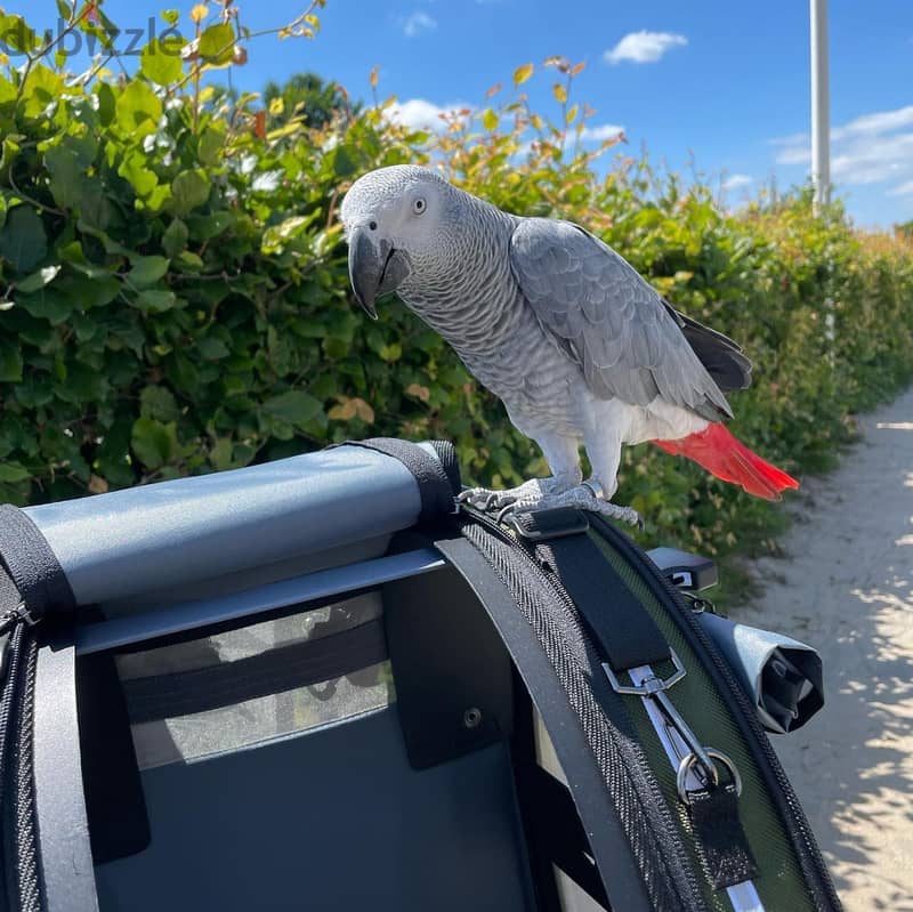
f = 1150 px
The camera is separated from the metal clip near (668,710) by 538 millimetres.
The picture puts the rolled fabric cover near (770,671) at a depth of 592 millimetres.
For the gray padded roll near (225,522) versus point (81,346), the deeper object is point (81,346).
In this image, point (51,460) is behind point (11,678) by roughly 346 millimetres.
